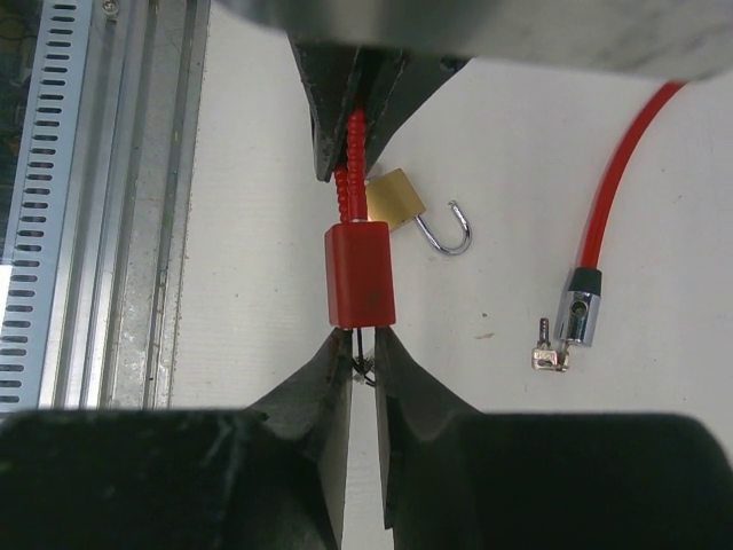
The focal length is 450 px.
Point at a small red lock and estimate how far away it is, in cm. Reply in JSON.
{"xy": [357, 246], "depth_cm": 13.0}
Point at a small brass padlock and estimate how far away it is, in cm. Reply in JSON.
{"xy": [393, 201], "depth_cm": 34.0}
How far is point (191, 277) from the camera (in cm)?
33.2
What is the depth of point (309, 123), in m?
0.359
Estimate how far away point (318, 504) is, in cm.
6.3
